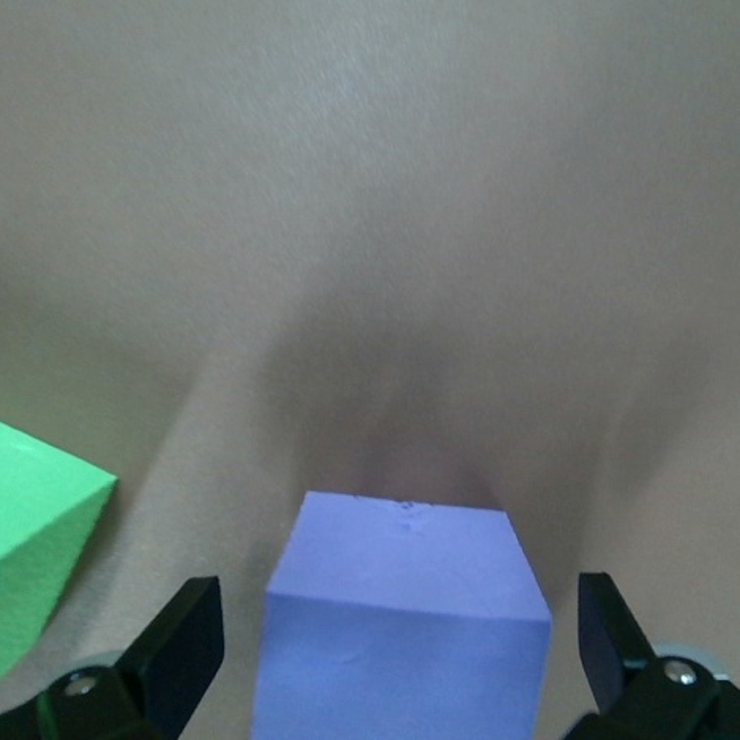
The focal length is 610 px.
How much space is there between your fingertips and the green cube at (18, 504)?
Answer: Roughly 10 cm.
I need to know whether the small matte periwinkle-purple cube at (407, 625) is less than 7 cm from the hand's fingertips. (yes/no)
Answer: Yes.
